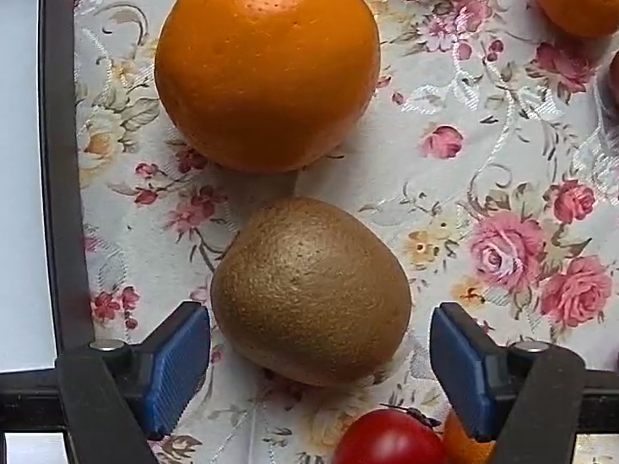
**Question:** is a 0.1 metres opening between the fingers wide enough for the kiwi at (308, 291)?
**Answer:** Yep

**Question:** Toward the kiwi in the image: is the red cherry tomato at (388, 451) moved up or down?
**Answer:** Up

